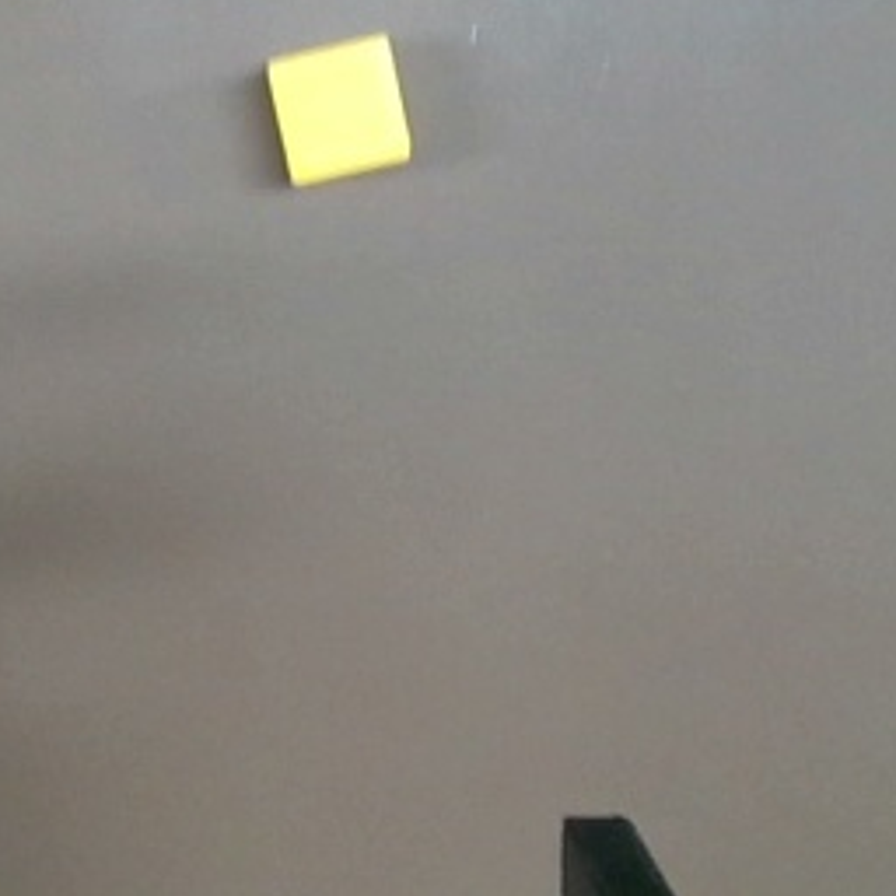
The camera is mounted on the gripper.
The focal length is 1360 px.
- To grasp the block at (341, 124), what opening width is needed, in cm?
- about 5.3 centimeters
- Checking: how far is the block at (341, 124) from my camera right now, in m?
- about 0.565 meters
